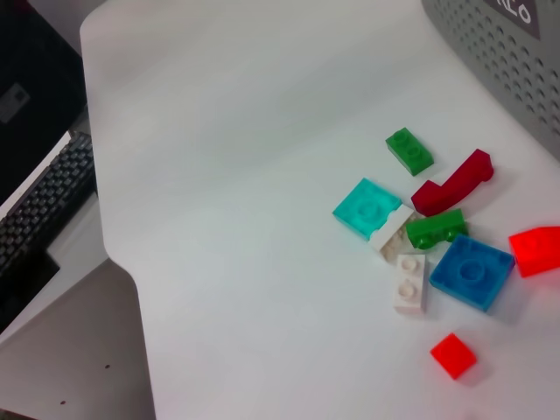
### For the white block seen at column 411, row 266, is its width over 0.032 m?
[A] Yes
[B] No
B

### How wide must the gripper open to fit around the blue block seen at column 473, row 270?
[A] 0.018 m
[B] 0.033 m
B

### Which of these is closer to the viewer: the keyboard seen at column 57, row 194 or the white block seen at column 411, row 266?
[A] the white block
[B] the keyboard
A

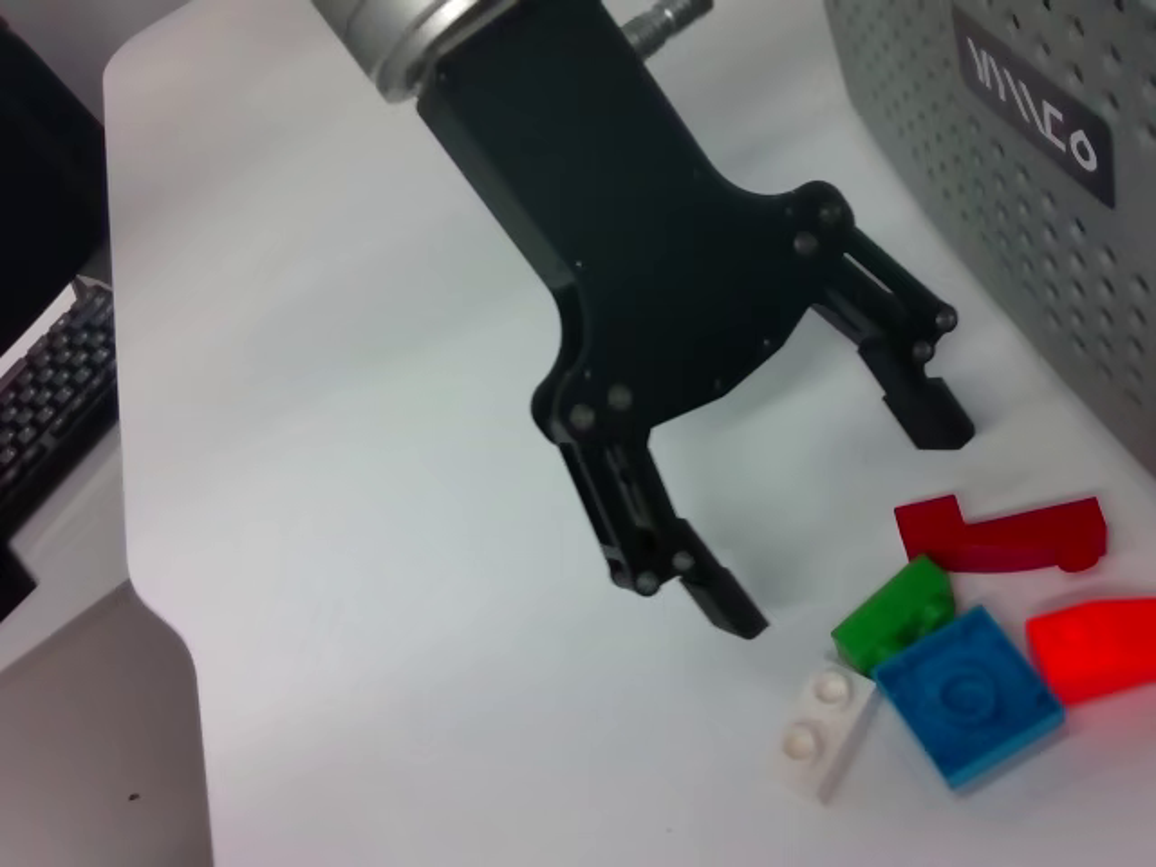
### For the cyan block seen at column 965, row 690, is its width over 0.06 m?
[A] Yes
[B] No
B

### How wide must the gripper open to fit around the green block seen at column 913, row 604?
0.015 m

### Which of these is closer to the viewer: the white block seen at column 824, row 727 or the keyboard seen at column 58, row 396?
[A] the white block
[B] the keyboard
A

